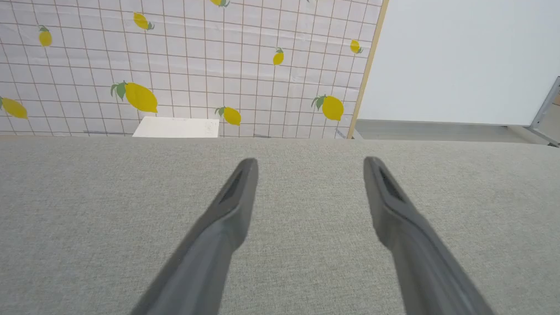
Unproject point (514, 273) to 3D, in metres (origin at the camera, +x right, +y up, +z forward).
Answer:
(0.199, -0.100, 0.215)

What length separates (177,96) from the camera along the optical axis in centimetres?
76.6

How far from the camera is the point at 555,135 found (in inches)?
53.09

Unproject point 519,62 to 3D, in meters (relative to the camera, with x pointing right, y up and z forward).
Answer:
(1.004, 0.400, 1.033)

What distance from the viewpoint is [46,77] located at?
0.69 m

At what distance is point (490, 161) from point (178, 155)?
440mm

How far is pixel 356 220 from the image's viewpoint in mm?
250

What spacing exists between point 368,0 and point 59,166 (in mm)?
735

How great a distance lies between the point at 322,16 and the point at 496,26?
761 millimetres

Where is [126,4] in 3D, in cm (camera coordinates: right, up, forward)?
(-35.2, 35.3, 62.6)

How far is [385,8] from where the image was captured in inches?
27.39

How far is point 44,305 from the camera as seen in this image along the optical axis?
0.17 m

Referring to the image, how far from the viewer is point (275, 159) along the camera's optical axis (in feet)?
1.08

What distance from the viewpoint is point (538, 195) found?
12.57 inches

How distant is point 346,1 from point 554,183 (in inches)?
23.33

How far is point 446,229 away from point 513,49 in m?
1.19

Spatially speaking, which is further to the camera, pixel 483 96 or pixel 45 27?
pixel 483 96

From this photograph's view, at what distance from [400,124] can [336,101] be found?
1.539 ft

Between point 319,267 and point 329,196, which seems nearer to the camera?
point 319,267

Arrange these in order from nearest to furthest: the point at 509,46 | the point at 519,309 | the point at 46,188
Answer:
the point at 519,309 < the point at 46,188 < the point at 509,46

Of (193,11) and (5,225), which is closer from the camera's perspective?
(5,225)

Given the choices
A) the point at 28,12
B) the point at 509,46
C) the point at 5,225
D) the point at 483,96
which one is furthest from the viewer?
the point at 483,96

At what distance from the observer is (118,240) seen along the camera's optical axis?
8.49 inches
